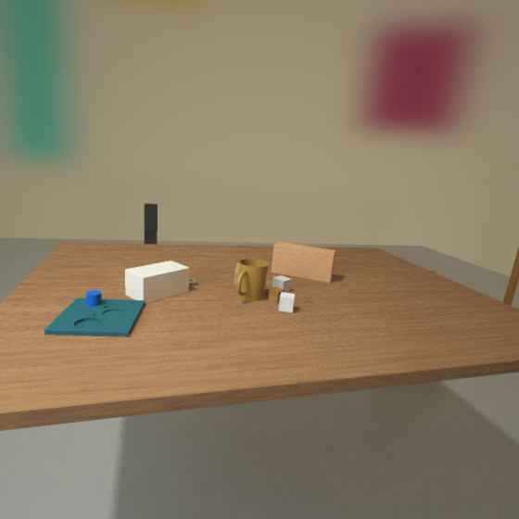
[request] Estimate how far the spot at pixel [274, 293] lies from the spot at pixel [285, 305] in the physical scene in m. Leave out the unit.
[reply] 0.064
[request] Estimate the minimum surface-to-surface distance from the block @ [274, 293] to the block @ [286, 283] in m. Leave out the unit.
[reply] 0.035
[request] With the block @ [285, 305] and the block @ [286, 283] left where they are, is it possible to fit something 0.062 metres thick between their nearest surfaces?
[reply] Yes.
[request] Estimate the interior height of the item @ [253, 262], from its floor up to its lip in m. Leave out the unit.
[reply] 0.089
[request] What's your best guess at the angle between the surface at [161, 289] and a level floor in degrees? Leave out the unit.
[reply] 90
